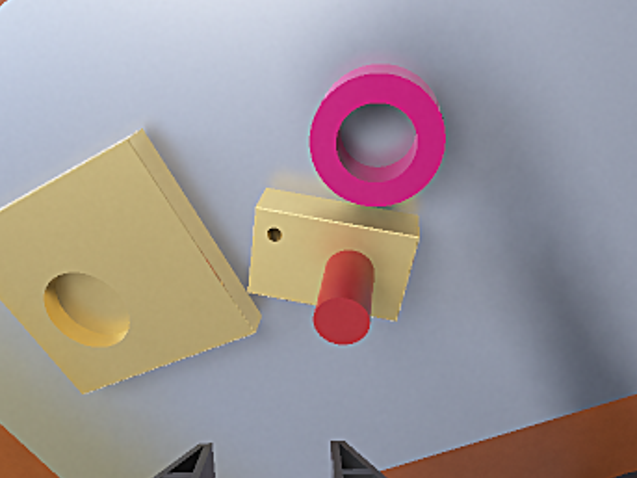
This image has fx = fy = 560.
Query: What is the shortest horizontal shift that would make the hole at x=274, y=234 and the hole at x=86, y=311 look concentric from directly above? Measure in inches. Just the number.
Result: 4.6
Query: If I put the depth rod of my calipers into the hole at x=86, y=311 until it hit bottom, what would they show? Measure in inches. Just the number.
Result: 0.5
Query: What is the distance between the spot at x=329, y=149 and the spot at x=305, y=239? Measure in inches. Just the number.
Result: 1.6
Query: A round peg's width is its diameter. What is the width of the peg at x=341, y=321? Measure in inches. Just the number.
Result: 0.9
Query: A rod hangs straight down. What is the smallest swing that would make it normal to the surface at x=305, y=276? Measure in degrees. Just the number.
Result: 0
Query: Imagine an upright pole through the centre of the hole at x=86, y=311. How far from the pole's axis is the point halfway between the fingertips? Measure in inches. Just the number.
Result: 5.4
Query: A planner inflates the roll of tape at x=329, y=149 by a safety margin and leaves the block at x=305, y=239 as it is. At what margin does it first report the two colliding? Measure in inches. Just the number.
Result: 0.3
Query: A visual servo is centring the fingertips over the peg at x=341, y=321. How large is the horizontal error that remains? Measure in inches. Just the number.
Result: 0.7
